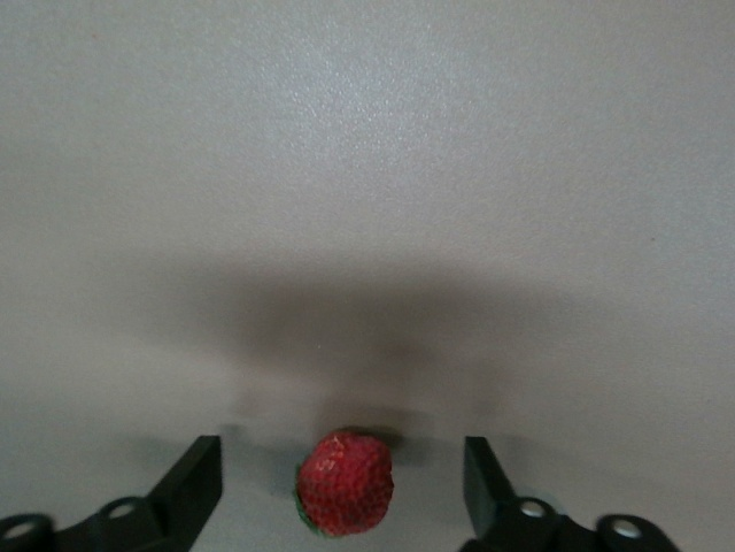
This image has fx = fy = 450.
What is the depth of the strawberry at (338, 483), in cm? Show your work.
Physical size: about 3.0 cm
Edge pixels: (296, 483), (392, 483)
Size in pixels = 392 - 296 = 96 px
Distance = focal length * physical size / size in pixels = 450 * 3.0 / 96 = 14.1 cm
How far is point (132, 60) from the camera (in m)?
0.14
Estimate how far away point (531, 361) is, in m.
0.15
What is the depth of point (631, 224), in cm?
14.4
